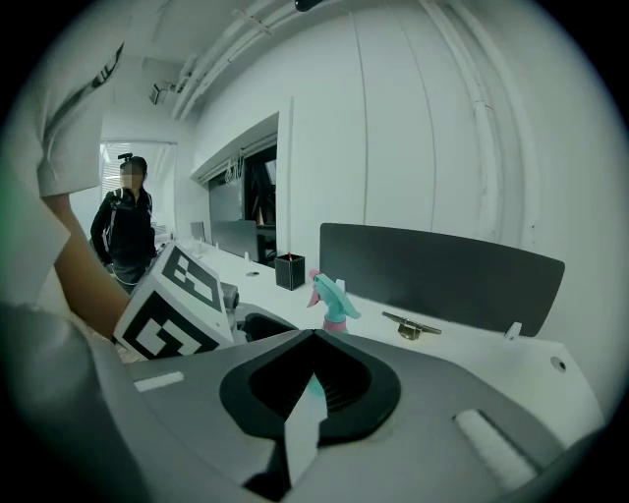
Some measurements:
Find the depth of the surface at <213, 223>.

roughly 1.090 metres

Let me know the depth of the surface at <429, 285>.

roughly 0.345 metres

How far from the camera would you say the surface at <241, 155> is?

roughly 1.215 metres

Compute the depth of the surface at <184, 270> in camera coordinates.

roughly 0.086 metres

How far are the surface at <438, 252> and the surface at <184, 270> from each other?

roughly 0.474 metres

